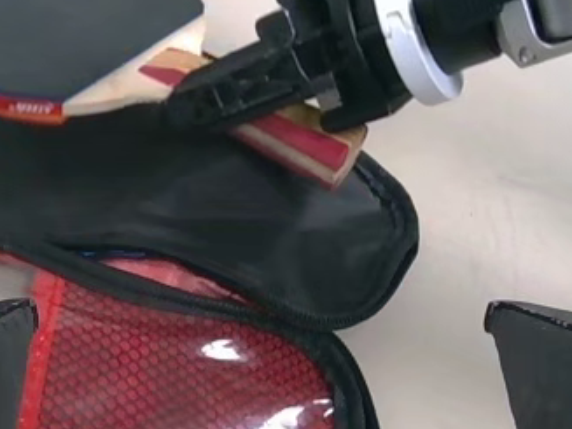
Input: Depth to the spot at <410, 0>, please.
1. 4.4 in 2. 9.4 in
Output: 2
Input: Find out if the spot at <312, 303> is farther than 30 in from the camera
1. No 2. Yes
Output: 1
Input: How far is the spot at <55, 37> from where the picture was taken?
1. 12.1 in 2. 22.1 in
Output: 1
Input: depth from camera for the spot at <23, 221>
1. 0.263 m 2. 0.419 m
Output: 1
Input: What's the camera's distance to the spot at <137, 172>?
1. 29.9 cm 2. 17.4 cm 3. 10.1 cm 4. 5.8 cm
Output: 1
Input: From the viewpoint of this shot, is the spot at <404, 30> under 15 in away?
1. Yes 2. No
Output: 1
